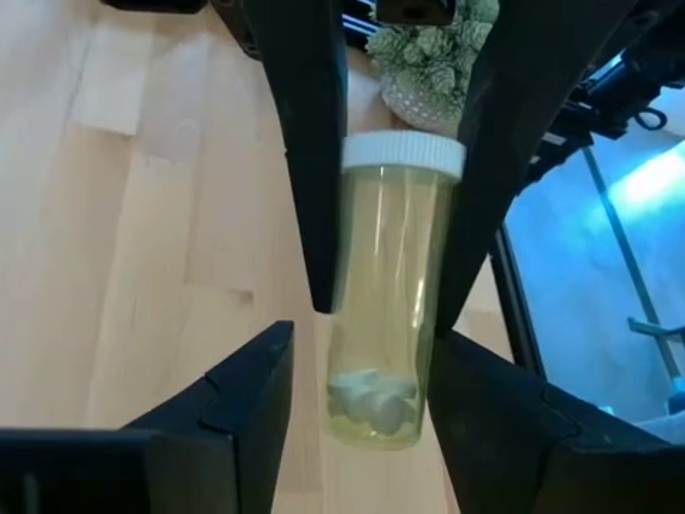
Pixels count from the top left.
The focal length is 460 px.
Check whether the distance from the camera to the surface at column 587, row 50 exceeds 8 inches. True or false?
false
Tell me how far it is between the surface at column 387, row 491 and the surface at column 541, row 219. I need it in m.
1.849 metres
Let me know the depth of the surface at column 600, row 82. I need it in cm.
67.8 centimetres
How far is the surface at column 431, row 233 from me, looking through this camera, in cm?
10.3 centimetres
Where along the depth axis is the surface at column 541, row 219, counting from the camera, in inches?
76.8 inches
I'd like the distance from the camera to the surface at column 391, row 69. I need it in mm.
447 millimetres
